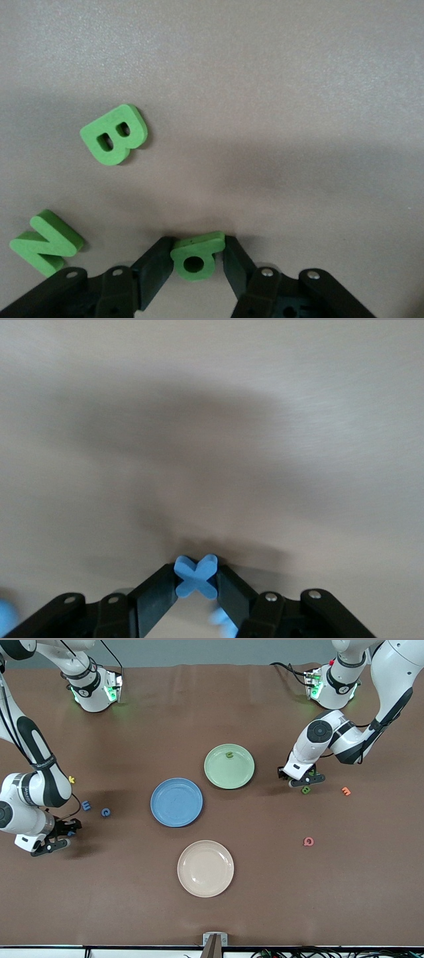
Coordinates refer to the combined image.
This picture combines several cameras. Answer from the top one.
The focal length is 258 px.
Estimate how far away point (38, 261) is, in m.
0.15
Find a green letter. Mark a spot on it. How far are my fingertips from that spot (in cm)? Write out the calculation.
Where the fingertips would meet: at (197, 258), depth ~ 16.4 cm
Green letter: at (197, 251), depth ~ 14.3 cm
Forward = object depth - fingertip depth = 14.3 - 16.4 = -2.1 cm
Right of the fingertips ~ 0.1 cm
Down from the fingertips ~ -1.2 cm
Total distance = sqrt(forward**2 + right**2 + down**2) = sqrt((-2.1)**2 + 0.1**2 + (-1.2)**2) = 2.4 cm
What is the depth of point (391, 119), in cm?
13.4
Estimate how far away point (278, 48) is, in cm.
12.8
